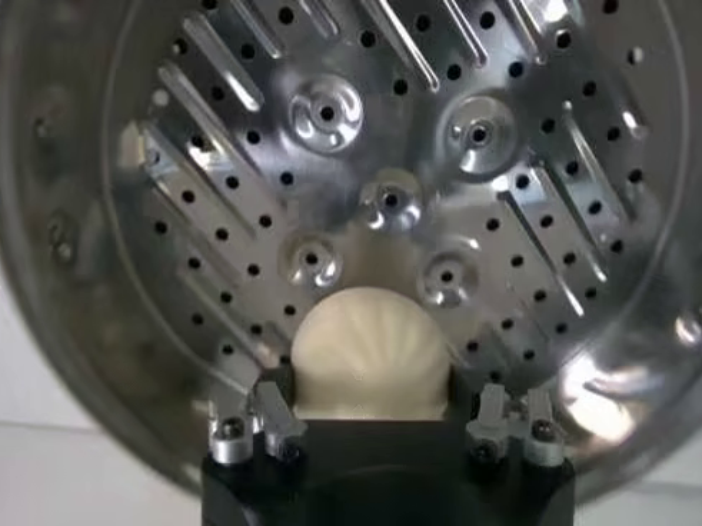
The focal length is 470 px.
**Question:** I'm wondering how far the steamer floor at x=373, y=172 is from the bun at x=371, y=358. (Unit: m) Round it. Number only.
**Answer:** 0.09

**Question:** What's the z-distance of the steamer floor at x=373, y=172 from the camera (m)? Round it. Number only.
**Answer:** 0.22

**Question:** Point x=40, y=388 is how far from the camera (m)? Round it. Number only.
**Answer:** 0.45

**Question:** Depth to the bun at x=371, y=358, please. (Unit: m) Round it. Number only.
**Answer:** 0.23

**Question:** Give the depth of point x=96, y=385 relative to the camera. (Unit: m) Round it. Number only.
**Answer:** 0.20

**Question:** What is the distance between the camera and point x=166, y=33 (m)? Round it. Number only.
**Answer:** 0.20

**Question:** Need depth of point x=313, y=209 from the camera. (Unit: m) Round it. Number only.
**Answer:** 0.23

**Question:** how far is it point x=679, y=36 to point x=166, y=33
(Unit: m) Round it. Number only.
**Answer:** 0.22

